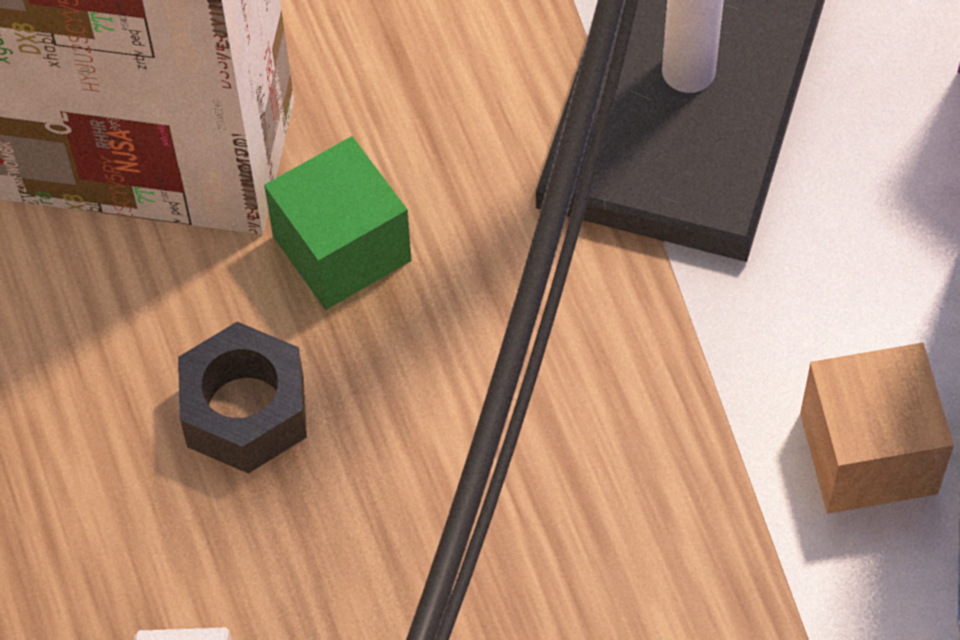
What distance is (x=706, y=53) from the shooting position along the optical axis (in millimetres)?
882

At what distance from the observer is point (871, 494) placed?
836 millimetres

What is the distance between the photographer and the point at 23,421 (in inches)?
34.00

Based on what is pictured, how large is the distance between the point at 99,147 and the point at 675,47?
0.624ft

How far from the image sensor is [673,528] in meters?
0.842

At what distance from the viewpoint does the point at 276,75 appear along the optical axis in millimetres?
879

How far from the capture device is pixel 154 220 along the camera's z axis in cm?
89.8

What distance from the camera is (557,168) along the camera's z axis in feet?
2.203

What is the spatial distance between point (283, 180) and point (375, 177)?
30 millimetres

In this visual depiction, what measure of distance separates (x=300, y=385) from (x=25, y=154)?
121mm

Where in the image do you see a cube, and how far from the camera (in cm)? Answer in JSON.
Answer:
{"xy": [875, 427], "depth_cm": 81.7}

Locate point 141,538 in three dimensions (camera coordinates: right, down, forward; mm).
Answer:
(-106, 69, 843)

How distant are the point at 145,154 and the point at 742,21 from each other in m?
0.209

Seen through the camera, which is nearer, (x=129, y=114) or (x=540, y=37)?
(x=129, y=114)

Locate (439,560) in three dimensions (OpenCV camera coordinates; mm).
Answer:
(-10, 58, 645)

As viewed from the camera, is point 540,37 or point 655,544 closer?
point 655,544

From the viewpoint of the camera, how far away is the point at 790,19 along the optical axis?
0.913m
